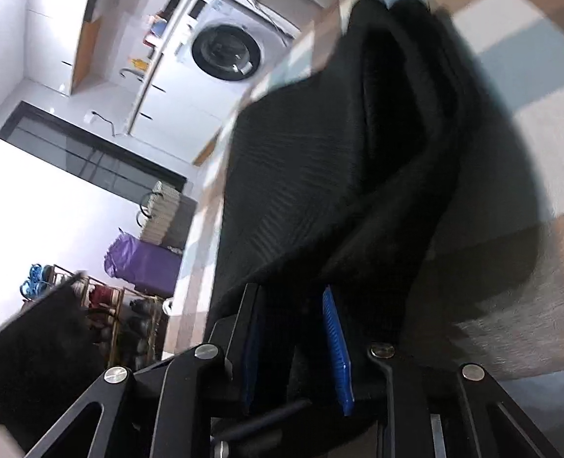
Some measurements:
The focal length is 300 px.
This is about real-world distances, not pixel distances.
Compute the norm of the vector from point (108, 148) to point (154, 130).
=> I get 0.59 m.
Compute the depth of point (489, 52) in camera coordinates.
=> The camera is 0.14 m from point (489, 52).
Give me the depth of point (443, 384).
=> Point (443, 384) sits about 0.07 m away.
